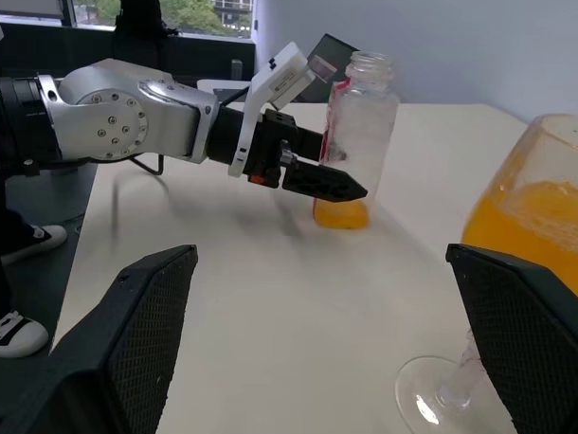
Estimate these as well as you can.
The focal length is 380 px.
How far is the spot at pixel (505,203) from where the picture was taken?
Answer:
Its depth is about 15 cm.
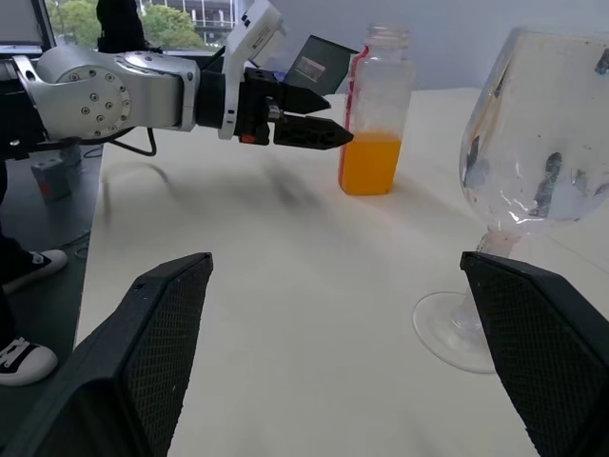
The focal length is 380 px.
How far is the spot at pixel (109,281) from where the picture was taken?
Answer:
Its depth is about 27 cm.
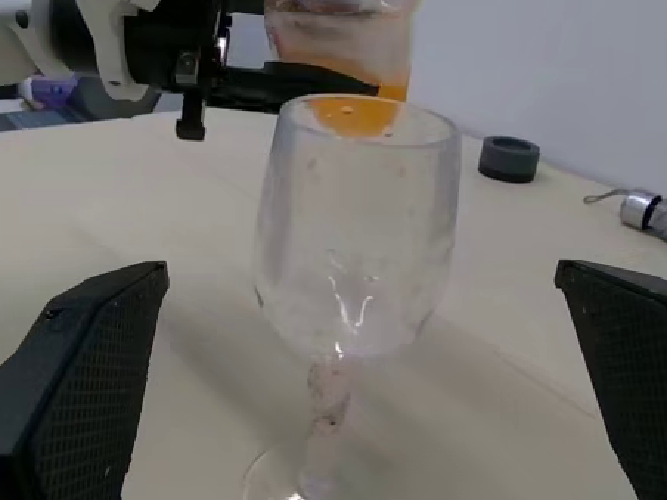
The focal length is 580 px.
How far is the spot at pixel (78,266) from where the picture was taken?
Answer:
Its depth is about 41 cm.
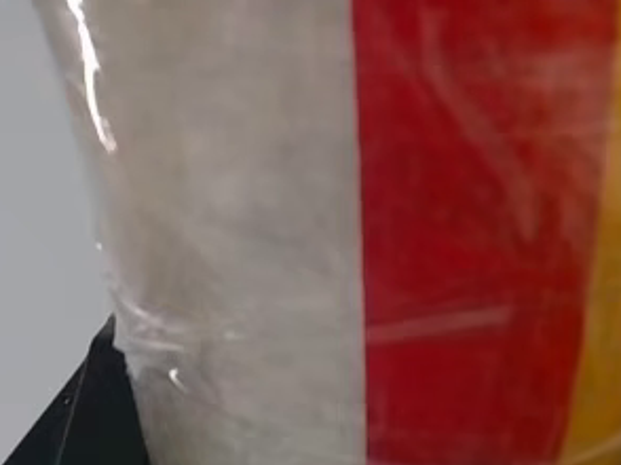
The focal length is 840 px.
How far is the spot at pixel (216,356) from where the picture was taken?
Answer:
Its depth is about 6 cm.
